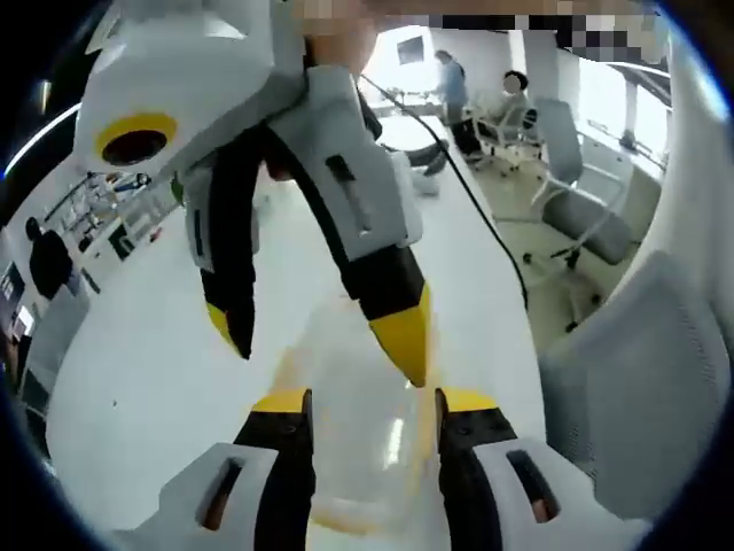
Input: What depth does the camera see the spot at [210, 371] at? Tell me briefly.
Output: Estimated at 24 cm.
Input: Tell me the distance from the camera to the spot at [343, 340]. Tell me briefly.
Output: About 26 cm from the camera.
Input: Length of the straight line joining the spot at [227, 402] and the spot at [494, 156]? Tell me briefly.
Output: Close to 330 cm.
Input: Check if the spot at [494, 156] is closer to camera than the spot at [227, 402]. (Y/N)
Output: N
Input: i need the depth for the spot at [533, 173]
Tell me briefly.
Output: Its depth is about 230 cm.
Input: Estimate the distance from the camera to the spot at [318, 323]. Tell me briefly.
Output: Depth: 28 cm.
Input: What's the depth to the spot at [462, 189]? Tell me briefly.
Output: About 49 cm from the camera.
